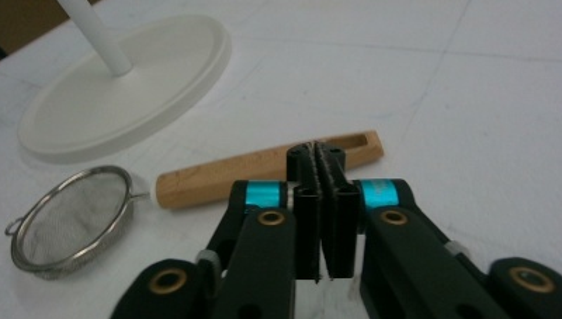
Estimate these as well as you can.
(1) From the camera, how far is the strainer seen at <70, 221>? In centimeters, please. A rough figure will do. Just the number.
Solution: 19
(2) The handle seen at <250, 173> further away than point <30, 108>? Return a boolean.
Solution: False
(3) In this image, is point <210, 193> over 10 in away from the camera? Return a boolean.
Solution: False
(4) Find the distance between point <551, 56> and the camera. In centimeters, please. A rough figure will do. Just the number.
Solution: 17
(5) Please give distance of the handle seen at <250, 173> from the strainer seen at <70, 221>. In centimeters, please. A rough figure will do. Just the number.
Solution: 12
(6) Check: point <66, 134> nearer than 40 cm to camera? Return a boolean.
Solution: True
